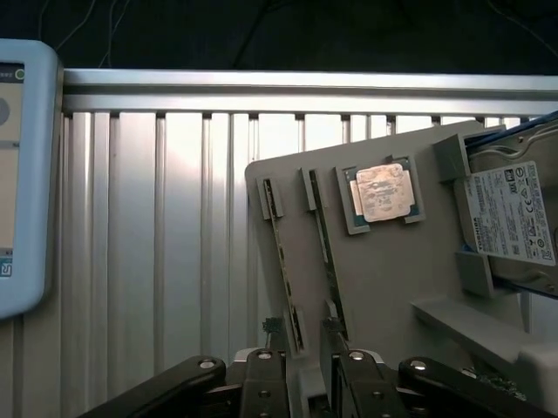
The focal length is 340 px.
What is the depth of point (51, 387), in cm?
28.6
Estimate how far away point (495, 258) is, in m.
0.246
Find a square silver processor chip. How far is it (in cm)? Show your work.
Position in the image: (384, 185)
Edges: (380, 165), (391, 219)
Apparent span = √((391 - 380)² + (219 - 165)²) = 55 px
Actual span ≈ 4.4 cm
Distance from the camera = focal length · actual span / apparent span = 340 · 4.4 / 55 = 27.2 cm
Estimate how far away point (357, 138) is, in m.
0.297
